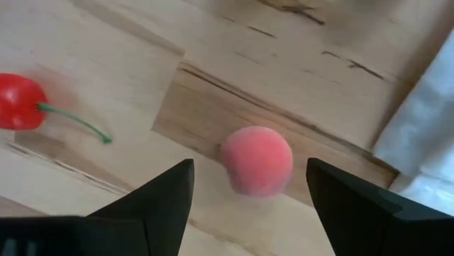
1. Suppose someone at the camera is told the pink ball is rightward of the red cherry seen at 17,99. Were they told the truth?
yes
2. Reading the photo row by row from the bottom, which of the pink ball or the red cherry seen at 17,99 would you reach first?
the pink ball
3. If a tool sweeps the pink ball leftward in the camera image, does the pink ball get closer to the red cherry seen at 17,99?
yes
